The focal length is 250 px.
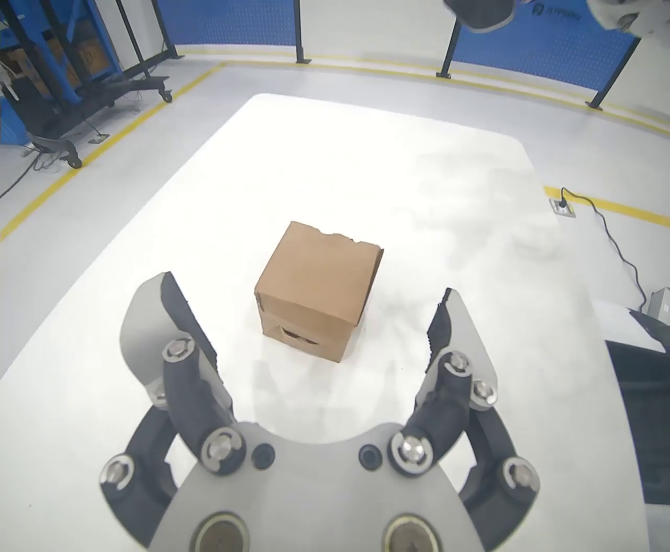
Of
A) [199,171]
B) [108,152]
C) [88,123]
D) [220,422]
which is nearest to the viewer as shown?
[220,422]

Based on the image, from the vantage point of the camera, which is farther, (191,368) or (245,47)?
(245,47)

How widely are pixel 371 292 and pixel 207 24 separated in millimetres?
3654

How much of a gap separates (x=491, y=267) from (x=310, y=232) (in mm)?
243

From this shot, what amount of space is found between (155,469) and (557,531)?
0.947ft

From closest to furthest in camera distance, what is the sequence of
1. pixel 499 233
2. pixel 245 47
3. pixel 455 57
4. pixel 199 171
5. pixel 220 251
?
pixel 220 251
pixel 499 233
pixel 199 171
pixel 455 57
pixel 245 47

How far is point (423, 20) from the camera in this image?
2.014 meters

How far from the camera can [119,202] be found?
1281mm

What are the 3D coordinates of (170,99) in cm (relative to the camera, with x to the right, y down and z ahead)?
(-125.7, -152.1, 199.9)

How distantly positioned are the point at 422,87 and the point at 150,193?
93.17 inches

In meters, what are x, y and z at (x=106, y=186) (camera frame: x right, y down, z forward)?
(-1.217, -0.535, 1.359)

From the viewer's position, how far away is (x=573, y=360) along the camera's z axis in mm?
243

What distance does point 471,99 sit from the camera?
2.021 m

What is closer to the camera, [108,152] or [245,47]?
[108,152]

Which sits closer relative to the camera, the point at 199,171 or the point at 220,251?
the point at 220,251

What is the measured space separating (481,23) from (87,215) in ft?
5.606

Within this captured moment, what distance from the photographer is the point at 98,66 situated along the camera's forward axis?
1983 millimetres

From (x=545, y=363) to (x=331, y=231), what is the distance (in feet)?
0.901

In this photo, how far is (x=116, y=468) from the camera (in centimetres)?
6.3

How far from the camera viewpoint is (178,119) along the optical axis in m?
1.813

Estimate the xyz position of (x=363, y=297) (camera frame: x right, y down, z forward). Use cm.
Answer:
(3.0, 1.2, 17.7)

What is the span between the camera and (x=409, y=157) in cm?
43.9

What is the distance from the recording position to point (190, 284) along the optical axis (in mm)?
275
